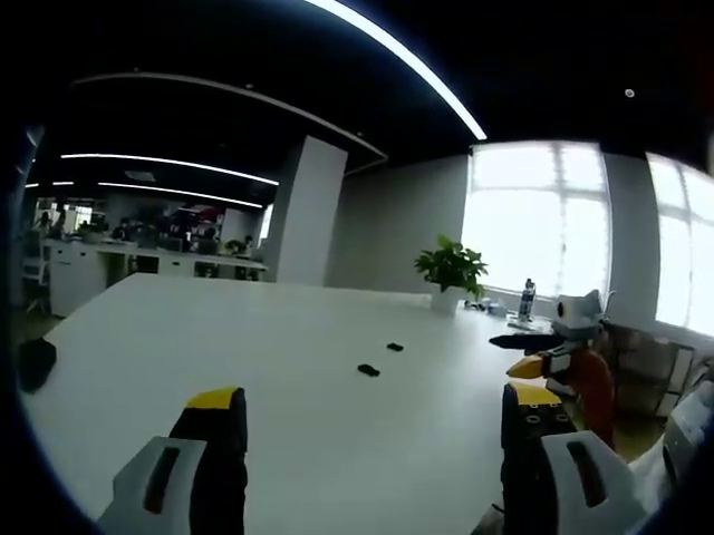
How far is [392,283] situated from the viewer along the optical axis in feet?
10.698

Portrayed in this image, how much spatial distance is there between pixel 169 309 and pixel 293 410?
1.368ft

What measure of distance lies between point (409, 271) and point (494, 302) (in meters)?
1.769

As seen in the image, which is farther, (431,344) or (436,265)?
(436,265)

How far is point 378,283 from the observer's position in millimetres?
3448

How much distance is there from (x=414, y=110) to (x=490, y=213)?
5.068 feet

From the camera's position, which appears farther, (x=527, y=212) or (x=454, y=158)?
(x=454, y=158)

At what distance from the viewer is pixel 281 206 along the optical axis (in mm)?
2814

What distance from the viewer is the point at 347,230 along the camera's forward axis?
4.090 meters

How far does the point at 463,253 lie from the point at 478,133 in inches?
73.59

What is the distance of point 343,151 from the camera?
3.071 meters

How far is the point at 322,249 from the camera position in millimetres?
3088

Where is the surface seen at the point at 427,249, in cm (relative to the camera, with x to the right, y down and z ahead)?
(75.9, -40.6, 290.2)

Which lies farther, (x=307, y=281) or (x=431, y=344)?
(x=307, y=281)

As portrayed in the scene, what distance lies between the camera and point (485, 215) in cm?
240.3

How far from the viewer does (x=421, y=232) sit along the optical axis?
9.831ft

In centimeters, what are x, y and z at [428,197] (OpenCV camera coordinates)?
(81.7, -111.4, 294.2)

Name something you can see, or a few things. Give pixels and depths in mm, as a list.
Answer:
- white table [280, 336]: 411 mm
